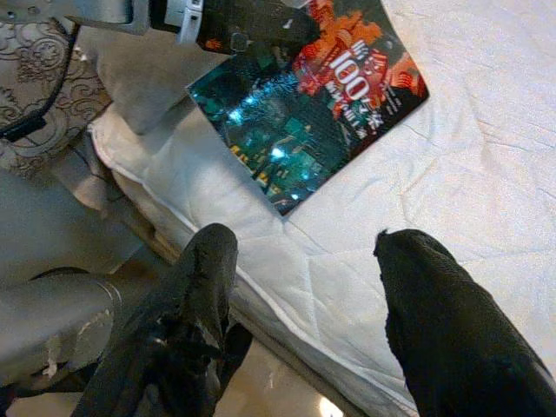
In the comparison between the spot at pixel (x=514, y=158) and the spot at pixel (x=87, y=130), the closer to the camera is the spot at pixel (x=514, y=158).
Looking through the camera, the spot at pixel (x=324, y=142) is about 12.5 in away.
For the spot at pixel (x=457, y=32) versus the spot at pixel (x=374, y=210), closer to the camera is the spot at pixel (x=374, y=210).
